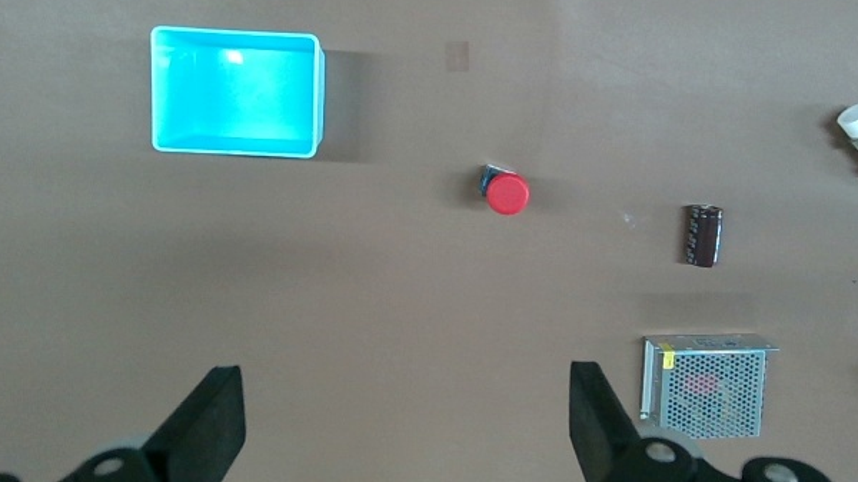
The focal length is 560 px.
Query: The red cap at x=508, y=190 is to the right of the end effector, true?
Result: Yes.
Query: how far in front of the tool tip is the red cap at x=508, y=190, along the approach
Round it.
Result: Approx. 13 in.
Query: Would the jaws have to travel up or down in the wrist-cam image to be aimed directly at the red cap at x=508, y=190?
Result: Up.
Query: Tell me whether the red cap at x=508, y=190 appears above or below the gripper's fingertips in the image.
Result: Above.
